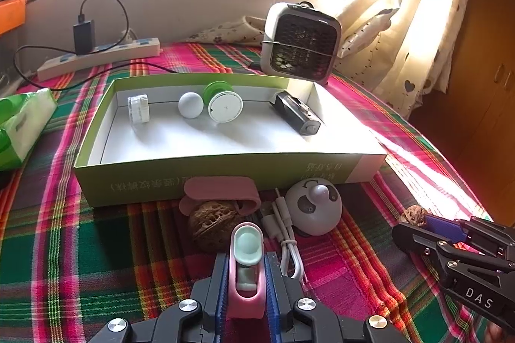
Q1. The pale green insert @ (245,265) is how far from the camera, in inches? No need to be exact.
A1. I'd estimate 4 inches.

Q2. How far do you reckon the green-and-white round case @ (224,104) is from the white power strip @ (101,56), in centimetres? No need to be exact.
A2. Somewhere around 31 centimetres.

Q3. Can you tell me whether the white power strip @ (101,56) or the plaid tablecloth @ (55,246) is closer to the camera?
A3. Pretty sure it's the plaid tablecloth.

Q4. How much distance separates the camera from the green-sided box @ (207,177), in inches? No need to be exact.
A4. Estimated at 5 inches.

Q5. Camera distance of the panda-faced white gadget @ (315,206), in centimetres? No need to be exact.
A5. I'd say 15 centimetres.

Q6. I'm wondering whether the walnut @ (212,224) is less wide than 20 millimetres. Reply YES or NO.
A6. NO

